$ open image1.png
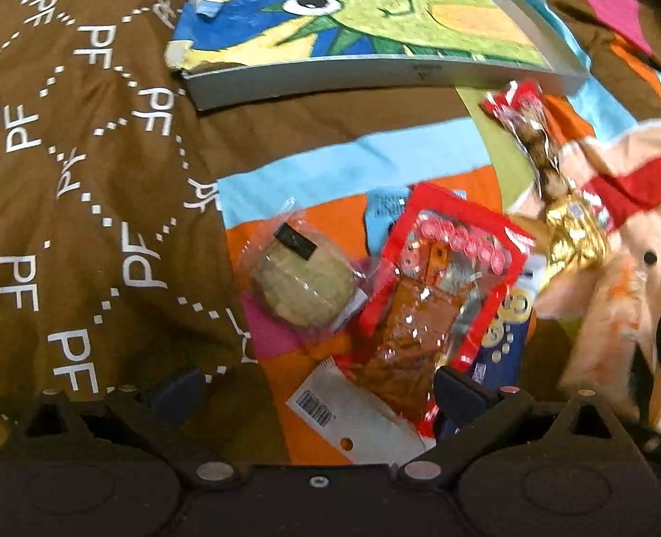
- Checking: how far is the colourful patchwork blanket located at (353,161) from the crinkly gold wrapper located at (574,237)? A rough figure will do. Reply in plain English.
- I get 7 inches.
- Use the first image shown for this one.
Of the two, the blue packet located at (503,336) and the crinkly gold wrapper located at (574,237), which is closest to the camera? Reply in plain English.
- The blue packet is closer to the camera.
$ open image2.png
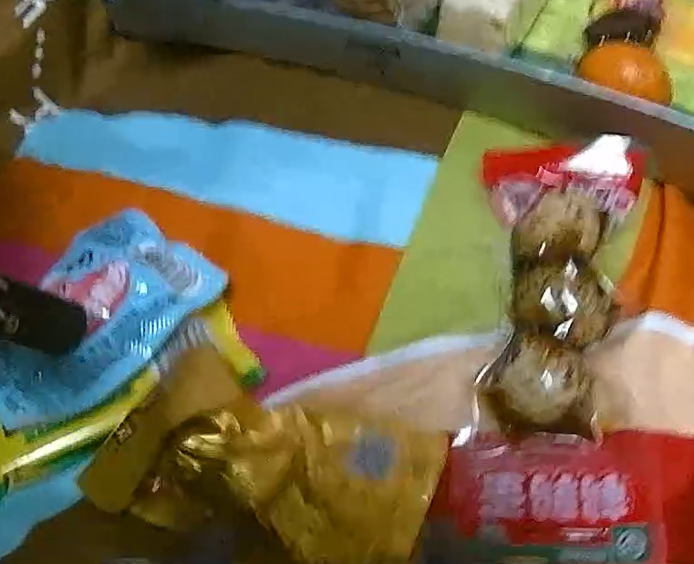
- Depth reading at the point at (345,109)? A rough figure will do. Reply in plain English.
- Looks like 10 inches.
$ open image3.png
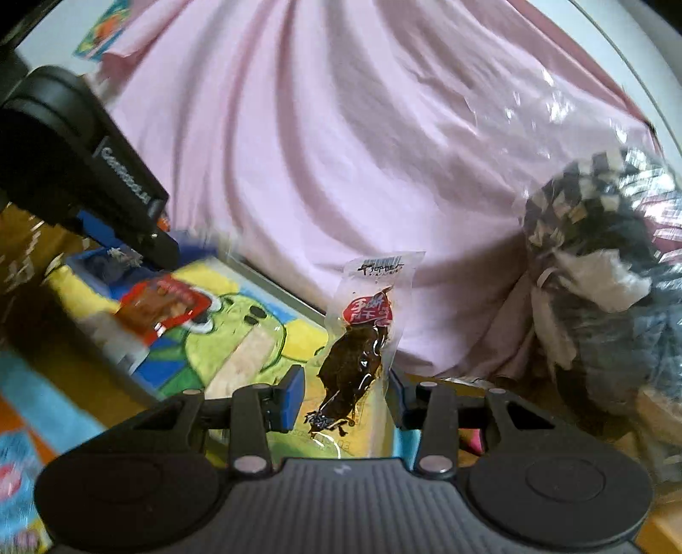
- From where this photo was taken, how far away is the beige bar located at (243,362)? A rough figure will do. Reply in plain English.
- 10 inches, roughly.
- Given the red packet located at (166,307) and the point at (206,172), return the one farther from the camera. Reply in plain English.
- The point at (206,172), I'd say.
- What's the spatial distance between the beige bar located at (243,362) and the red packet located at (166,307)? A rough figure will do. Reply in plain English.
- Roughly 4 inches in a straight line.
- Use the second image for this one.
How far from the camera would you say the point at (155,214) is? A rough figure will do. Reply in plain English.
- Estimated at 10 inches.
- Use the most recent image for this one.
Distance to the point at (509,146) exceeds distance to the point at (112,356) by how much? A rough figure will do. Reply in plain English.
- It's 9 inches farther away.
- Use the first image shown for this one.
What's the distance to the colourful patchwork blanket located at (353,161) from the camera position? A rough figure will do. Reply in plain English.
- It's 9 inches away.
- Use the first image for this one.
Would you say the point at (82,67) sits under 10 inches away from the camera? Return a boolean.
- True
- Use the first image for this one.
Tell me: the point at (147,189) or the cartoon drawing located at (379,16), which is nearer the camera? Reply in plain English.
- The point at (147,189) is nearer the lens.
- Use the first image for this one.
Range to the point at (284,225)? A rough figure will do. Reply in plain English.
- The camera is 7 inches from the point at (284,225).
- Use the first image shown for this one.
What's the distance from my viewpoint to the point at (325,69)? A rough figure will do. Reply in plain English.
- 8 inches or so.
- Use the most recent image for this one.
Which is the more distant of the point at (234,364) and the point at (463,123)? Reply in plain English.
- The point at (463,123) is the farther one.
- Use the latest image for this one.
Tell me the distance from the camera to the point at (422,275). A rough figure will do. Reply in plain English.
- The camera is 18 inches from the point at (422,275).
